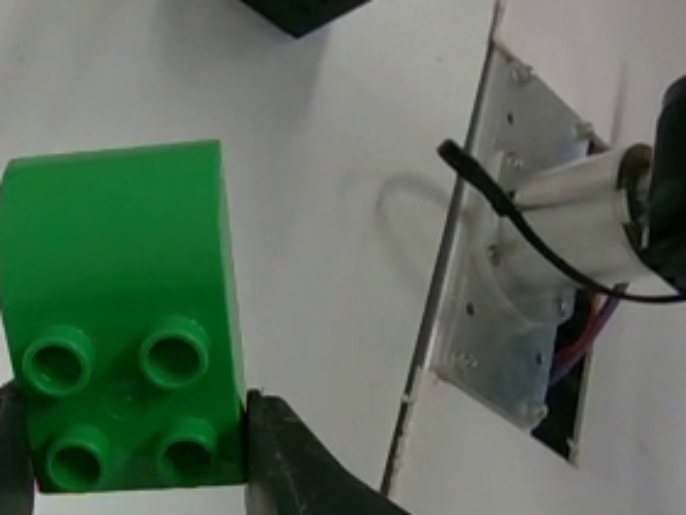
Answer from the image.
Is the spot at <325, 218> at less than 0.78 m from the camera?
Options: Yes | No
Yes
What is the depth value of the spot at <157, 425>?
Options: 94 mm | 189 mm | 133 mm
133 mm
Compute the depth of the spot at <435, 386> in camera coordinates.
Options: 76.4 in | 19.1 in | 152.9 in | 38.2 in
19.1 in
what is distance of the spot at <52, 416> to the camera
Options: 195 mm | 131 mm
131 mm
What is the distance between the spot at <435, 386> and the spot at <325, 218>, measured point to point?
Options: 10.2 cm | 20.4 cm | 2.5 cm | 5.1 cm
10.2 cm
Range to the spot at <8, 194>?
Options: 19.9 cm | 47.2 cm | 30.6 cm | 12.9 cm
12.9 cm
